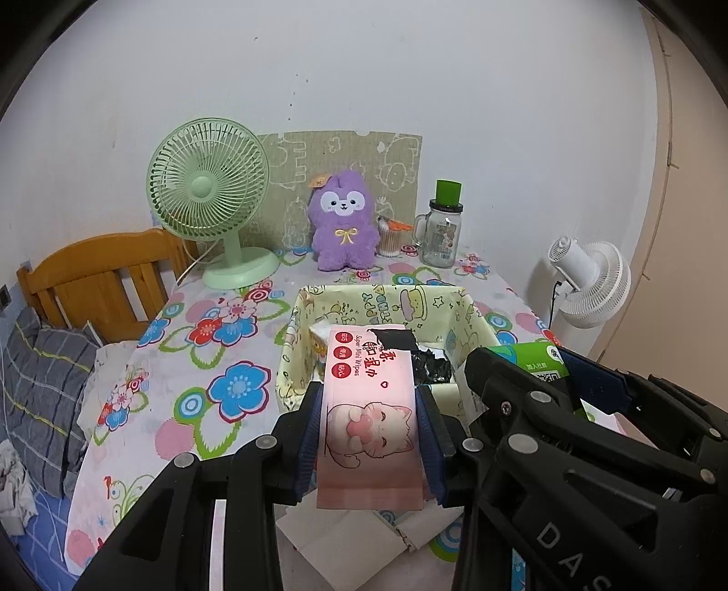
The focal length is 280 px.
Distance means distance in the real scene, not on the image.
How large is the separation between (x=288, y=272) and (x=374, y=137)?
36.2 centimetres

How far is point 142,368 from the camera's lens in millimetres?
314

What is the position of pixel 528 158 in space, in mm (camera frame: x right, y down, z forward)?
(453, -444, 592)

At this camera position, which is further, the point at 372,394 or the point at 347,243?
the point at 347,243

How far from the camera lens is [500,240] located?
73.5 centimetres

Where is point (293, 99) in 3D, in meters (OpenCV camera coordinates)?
(-0.160, -0.475, 0.457)

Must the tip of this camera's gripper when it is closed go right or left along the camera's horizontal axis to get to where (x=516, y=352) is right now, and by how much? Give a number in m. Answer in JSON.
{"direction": "right", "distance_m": 0.068}

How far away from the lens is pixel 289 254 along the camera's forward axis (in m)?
0.63

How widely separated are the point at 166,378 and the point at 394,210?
23.52 inches

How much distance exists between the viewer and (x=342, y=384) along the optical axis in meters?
0.12

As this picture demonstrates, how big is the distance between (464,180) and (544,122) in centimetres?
34.0

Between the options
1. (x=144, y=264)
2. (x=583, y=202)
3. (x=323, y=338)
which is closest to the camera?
(x=323, y=338)

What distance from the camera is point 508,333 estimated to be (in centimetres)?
41.3

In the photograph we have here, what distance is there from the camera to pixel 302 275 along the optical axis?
0.55 metres

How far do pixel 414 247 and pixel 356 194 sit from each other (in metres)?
0.21

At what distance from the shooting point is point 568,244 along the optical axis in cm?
60.1

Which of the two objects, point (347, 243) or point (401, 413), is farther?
point (347, 243)

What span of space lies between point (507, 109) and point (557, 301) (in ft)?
1.86

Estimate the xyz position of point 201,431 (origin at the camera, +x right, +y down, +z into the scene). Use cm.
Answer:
(-18.3, 12.6, 25.4)

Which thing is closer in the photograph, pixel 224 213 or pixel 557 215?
pixel 224 213

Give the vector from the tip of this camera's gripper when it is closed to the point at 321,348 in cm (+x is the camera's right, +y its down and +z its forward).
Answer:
(-4.5, -0.4, 14.7)

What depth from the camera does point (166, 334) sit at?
1.246 ft

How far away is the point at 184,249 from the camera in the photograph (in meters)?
0.57

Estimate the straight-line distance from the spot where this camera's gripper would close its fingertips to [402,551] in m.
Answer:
0.16

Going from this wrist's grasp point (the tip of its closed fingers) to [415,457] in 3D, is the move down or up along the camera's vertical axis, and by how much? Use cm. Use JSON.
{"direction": "down", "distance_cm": 1.9}

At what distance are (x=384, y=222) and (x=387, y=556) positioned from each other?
60.1 cm

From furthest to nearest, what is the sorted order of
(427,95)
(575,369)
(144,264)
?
(144,264), (427,95), (575,369)
